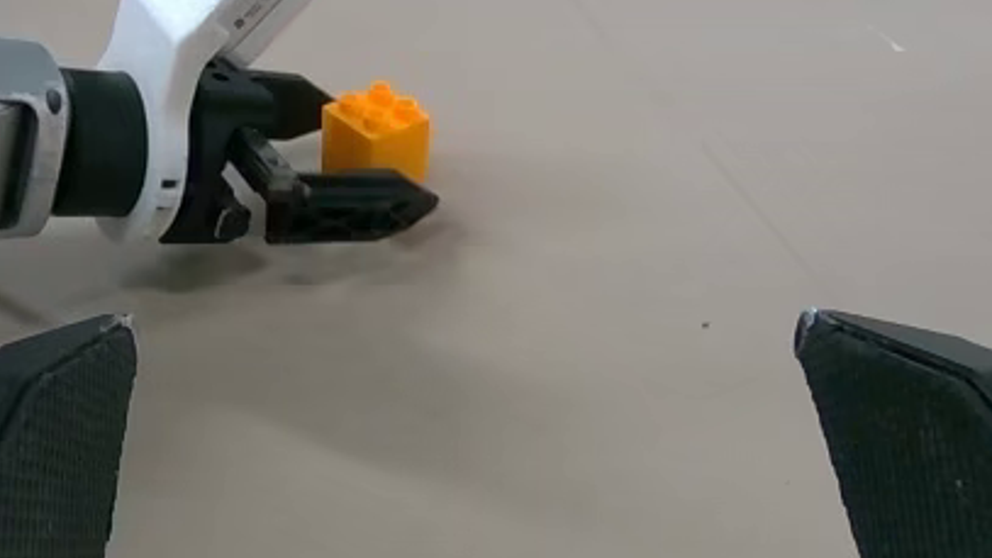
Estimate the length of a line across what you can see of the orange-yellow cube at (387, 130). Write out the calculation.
True size ≈ 4.0 cm
Edges: (325, 124), (429, 135)
Size in pixels = √((429 − 325)² + (135 − 124)²) = 105 px
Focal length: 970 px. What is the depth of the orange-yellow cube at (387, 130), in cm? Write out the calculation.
Depth = focal length × true size ÷ size in pixels = 970 × 4.0 ÷ 105 = 37.0 cm
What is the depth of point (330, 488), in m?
0.274
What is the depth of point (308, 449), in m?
0.285
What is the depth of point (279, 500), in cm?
26.9
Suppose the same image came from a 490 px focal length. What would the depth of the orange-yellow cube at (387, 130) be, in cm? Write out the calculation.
Depth = focal length × true size ÷ size in pixels = 490 × 4.0 ÷ 105 = 18.7 cm
